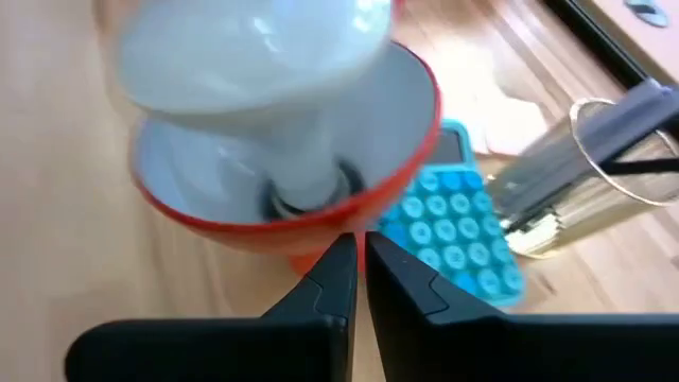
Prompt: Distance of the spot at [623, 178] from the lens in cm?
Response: about 23 centimetres

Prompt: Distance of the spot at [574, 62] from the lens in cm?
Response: about 44 centimetres

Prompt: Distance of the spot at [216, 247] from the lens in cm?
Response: about 23 centimetres

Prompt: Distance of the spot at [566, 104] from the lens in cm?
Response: about 39 centimetres

